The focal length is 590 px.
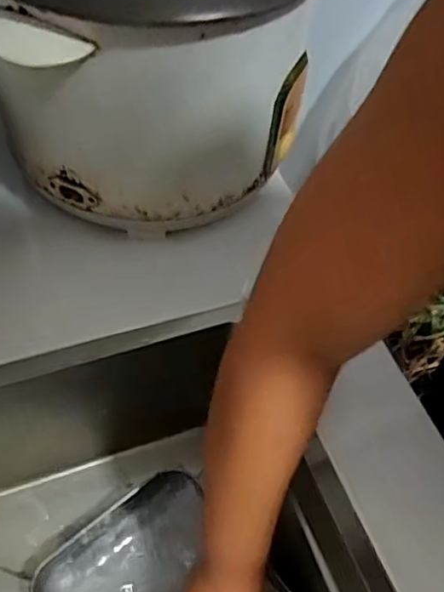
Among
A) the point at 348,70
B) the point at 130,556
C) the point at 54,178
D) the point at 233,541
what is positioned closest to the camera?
the point at 233,541

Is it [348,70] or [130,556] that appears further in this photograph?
[348,70]

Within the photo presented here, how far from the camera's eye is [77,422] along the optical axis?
584mm

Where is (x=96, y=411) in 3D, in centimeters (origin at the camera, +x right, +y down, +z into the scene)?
(-12.8, 11.9, 58.5)

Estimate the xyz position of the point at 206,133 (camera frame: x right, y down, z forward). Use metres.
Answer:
(-0.013, -0.135, 0.507)

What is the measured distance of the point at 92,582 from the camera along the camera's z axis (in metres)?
0.551

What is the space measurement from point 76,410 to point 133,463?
12.0 centimetres

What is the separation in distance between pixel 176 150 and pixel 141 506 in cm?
36.3

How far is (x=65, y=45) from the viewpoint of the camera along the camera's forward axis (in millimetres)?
404

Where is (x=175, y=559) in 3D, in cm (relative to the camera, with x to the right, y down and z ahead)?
(-4.7, 26.9, 57.2)

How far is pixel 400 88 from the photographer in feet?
0.939

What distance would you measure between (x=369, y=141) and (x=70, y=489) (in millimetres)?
494

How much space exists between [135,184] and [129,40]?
0.135 meters

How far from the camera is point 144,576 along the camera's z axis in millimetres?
555

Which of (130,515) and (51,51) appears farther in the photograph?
(130,515)

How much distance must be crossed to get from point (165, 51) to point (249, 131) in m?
0.138

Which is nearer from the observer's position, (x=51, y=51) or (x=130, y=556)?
(x=51, y=51)

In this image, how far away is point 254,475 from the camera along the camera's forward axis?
1.413ft

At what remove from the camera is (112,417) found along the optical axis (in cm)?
60.7

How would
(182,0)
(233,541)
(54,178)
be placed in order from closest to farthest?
(182,0)
(233,541)
(54,178)

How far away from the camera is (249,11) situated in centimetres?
41.0

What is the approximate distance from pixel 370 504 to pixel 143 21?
390 mm

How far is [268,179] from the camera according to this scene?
0.588 m
